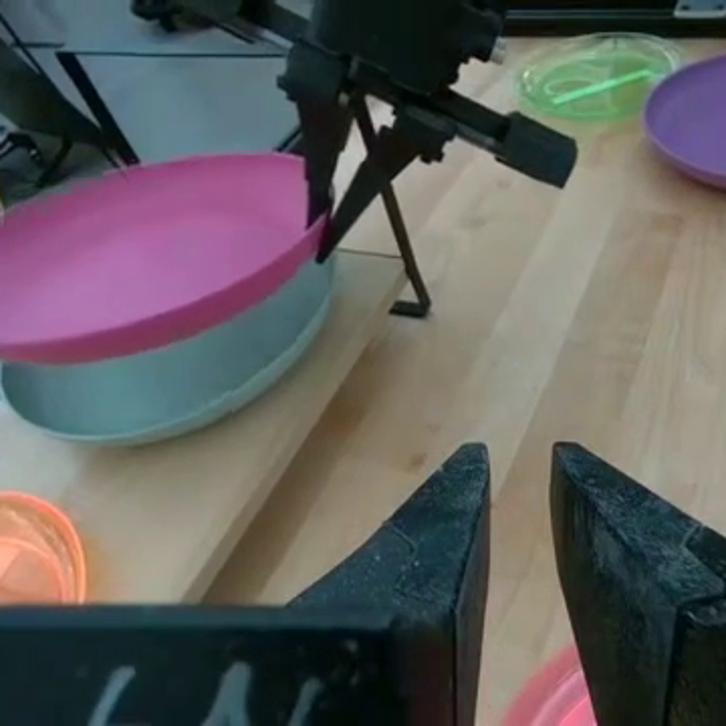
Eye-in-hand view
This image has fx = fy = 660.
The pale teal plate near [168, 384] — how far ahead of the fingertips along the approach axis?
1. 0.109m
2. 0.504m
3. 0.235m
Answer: 3
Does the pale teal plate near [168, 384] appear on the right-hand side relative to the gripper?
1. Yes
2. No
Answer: 2
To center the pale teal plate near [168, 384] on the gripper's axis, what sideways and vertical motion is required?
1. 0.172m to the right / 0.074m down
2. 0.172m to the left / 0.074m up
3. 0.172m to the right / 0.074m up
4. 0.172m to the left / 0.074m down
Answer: 4
